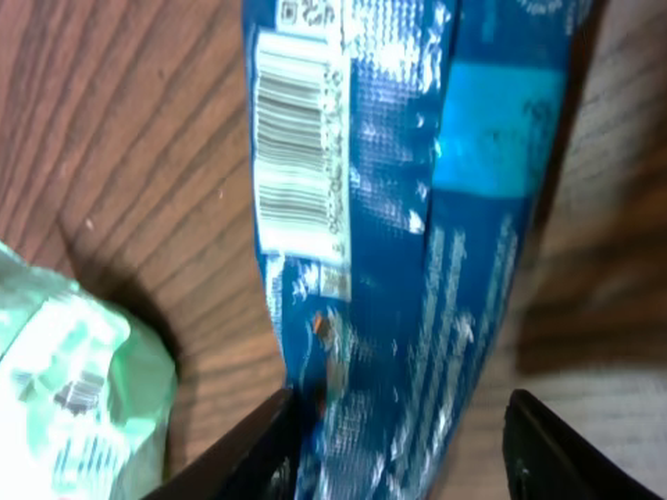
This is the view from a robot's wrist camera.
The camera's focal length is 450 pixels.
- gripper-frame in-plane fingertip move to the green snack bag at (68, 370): Left 10.5 cm, down 2.3 cm
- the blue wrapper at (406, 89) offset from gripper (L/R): Right 0.1 cm
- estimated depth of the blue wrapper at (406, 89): 6.3 cm
